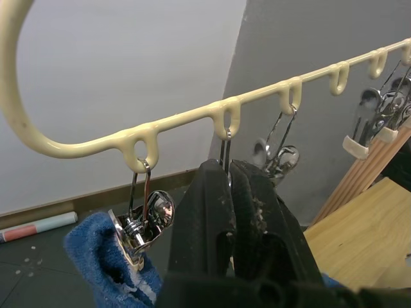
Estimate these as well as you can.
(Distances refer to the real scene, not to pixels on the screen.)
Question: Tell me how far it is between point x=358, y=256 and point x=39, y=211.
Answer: 103.2 cm.

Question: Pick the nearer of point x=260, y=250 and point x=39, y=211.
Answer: Point x=260, y=250.

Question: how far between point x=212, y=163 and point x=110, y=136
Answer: 4.1 cm.

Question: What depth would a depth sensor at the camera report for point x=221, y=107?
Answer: 10.5 cm.

